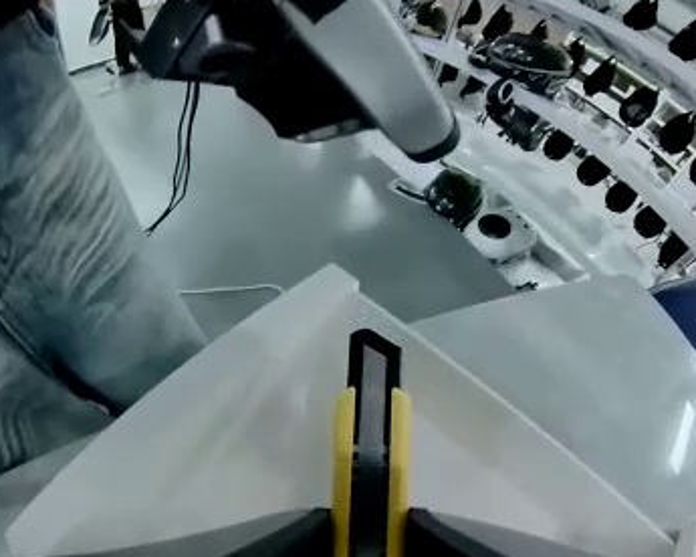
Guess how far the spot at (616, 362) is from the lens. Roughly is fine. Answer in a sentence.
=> I'd estimate 23 cm.
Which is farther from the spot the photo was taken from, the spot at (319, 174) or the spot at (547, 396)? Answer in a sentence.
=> I think the spot at (319, 174).
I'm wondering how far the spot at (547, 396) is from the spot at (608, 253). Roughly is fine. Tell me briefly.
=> roughly 141 cm
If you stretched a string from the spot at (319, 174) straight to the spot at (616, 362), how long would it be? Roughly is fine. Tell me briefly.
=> About 182 cm.
